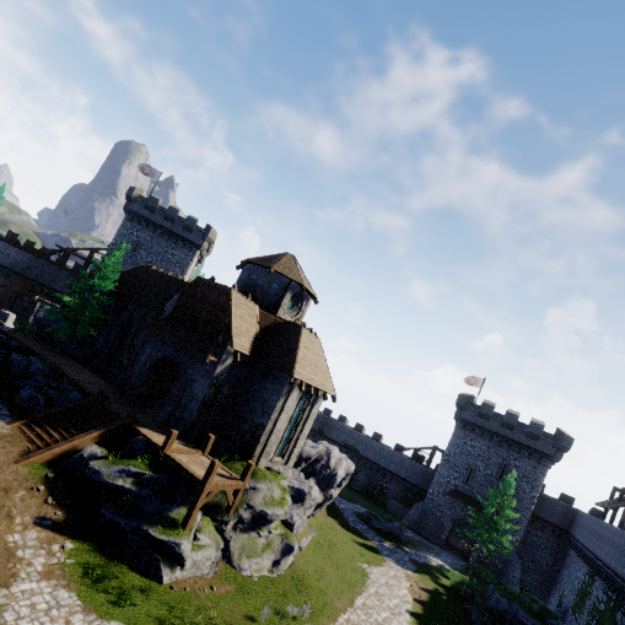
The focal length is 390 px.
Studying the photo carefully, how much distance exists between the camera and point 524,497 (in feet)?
142

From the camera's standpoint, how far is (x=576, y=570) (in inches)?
1420

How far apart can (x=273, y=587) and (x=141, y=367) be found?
14.6m

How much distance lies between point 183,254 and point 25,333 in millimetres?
22262

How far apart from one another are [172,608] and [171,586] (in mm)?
1158

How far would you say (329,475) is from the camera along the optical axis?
28.0m

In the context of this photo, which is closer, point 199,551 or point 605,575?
point 199,551

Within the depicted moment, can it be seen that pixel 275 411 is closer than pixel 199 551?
No

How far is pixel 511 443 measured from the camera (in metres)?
45.4

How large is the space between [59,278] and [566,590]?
63110 mm

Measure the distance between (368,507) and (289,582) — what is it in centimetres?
2710

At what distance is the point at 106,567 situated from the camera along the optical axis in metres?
14.1

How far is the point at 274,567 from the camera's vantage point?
1973 centimetres

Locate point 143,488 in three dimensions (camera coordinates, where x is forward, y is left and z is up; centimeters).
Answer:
(1642, 756, -781)

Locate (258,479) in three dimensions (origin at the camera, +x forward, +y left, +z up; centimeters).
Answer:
(2073, 301, -915)

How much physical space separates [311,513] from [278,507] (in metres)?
8.31

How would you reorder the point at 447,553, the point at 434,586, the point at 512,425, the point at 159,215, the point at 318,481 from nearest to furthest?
the point at 318,481, the point at 434,586, the point at 447,553, the point at 512,425, the point at 159,215

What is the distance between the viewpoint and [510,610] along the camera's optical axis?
27.1 m

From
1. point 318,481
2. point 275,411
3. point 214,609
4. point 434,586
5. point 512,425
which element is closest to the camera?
point 214,609

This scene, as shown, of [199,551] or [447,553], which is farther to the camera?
[447,553]

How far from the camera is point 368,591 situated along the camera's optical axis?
23.5 meters

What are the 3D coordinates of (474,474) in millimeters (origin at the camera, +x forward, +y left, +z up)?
(45873, -18419, -18808)

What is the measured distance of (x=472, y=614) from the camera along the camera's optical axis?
2749 centimetres
